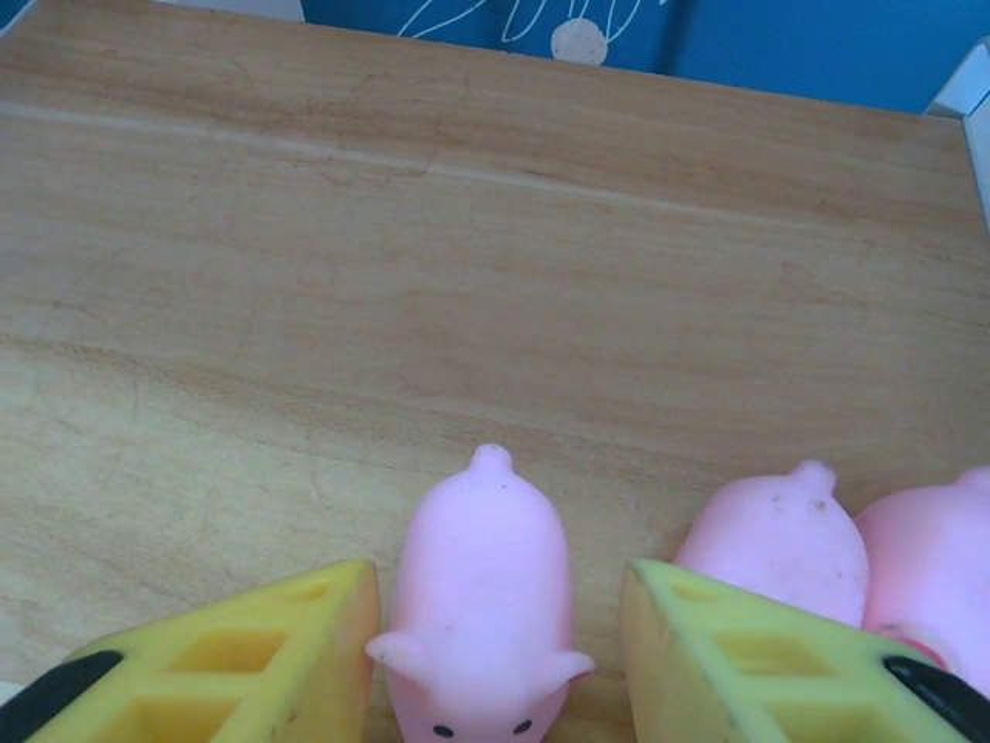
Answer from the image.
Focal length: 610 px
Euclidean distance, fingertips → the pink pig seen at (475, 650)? Estimated at 12 mm.
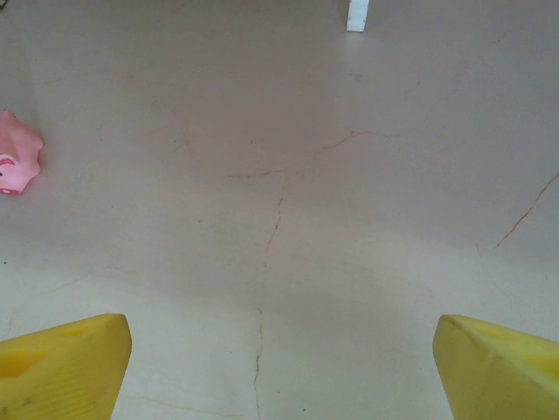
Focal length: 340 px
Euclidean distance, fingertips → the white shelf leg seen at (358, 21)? Estimated at 212 mm.
